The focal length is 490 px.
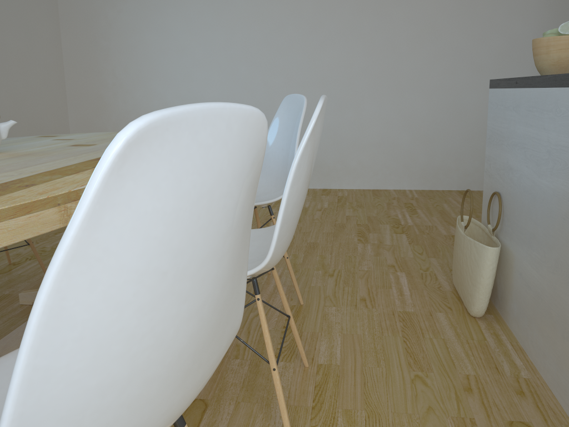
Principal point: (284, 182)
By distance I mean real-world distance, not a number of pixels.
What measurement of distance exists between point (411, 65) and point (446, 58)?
11.9 inches

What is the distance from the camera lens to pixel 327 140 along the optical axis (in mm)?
4575

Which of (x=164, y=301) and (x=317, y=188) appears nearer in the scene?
(x=164, y=301)

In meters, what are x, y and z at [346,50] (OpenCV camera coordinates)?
(0.56, -1.18, 4.41)

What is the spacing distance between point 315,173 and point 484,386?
3.21 meters

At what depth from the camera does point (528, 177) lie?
171 centimetres

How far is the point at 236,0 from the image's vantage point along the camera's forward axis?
14.6 feet

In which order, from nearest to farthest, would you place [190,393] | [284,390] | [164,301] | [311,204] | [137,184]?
[137,184], [164,301], [190,393], [284,390], [311,204]

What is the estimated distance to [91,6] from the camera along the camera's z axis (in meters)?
4.64

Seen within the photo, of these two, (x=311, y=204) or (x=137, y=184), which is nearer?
(x=137, y=184)

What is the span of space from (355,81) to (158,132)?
417 centimetres

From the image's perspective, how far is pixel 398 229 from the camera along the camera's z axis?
10.7 ft

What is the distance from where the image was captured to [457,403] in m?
1.45

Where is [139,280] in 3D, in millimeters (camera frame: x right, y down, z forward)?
(-142, 96, 479)

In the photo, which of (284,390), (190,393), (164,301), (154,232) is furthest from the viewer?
(284,390)

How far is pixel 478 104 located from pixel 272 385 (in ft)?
11.6

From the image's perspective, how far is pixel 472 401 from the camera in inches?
57.3

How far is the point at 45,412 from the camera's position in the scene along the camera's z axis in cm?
45

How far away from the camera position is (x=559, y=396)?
1.45m

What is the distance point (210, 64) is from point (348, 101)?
4.36 ft

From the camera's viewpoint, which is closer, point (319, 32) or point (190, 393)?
point (190, 393)

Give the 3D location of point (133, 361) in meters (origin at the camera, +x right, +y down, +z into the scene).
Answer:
(-0.16, 0.19, 0.51)

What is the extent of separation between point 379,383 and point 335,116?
3227mm
